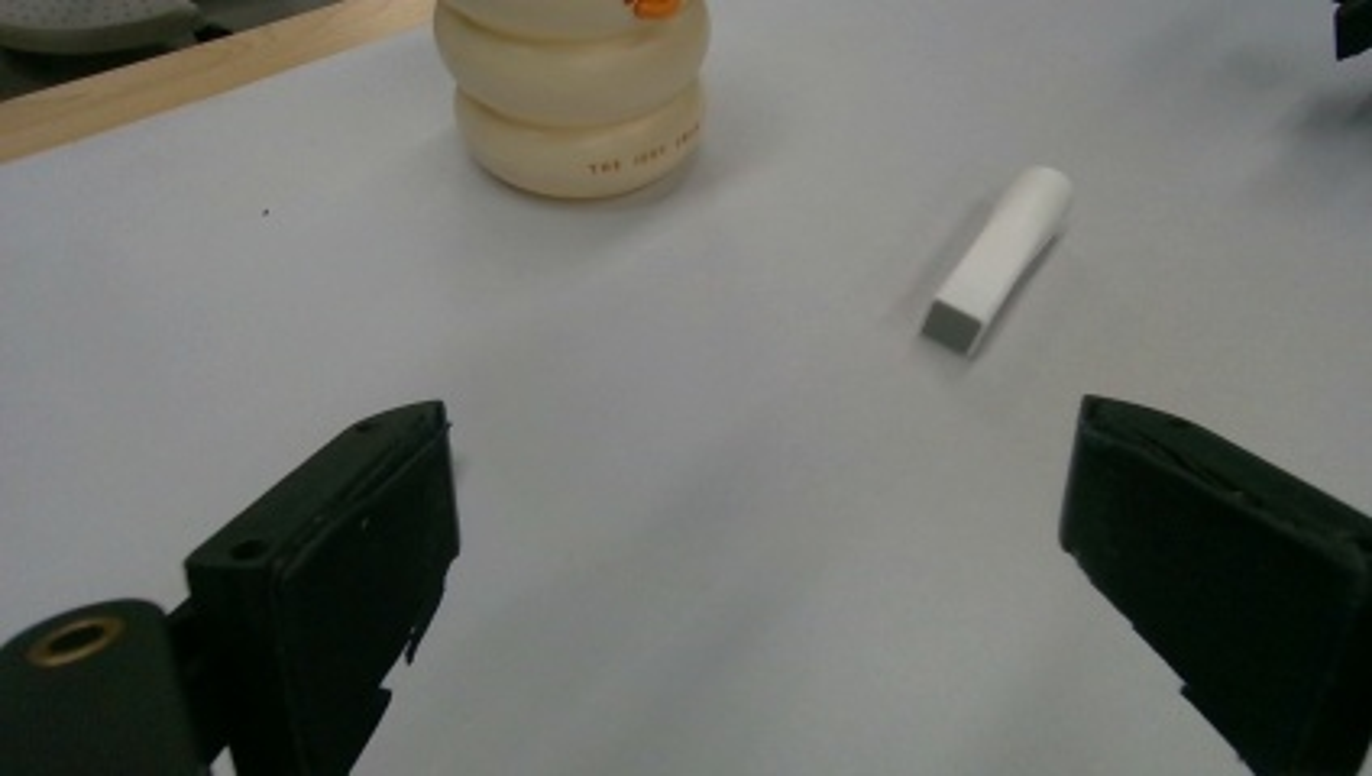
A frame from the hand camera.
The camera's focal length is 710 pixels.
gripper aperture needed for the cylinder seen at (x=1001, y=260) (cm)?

Maybe 2.3 cm.

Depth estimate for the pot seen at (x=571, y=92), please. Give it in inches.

Estimated at 9.4 in.

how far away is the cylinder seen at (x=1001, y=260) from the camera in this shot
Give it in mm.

243 mm.

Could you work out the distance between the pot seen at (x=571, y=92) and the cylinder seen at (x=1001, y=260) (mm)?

approx 159 mm

